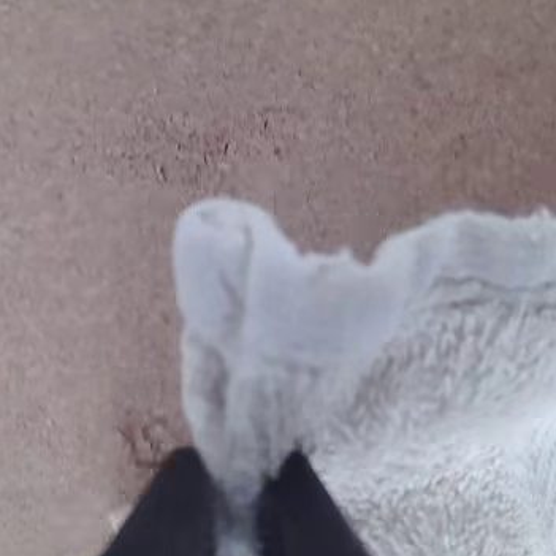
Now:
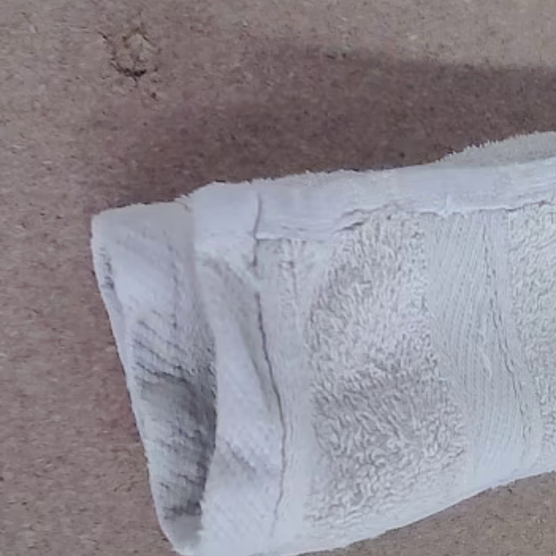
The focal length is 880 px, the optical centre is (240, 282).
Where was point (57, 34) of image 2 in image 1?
[74, 429]
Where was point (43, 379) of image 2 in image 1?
out of view
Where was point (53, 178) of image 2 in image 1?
out of view
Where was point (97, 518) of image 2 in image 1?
out of view
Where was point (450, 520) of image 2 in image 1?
out of view
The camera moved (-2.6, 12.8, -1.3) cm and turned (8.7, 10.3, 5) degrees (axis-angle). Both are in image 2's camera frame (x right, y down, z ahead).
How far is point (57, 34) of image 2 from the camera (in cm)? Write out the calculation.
Match in image 1: (74, 429)
Lens distortion: too large to triangulate
Estimated depth ~ 19.7 cm
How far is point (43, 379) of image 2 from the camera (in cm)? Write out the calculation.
Match in image 1: out of view, so can't triangulate
Estimated depth ~ 19.4 cm
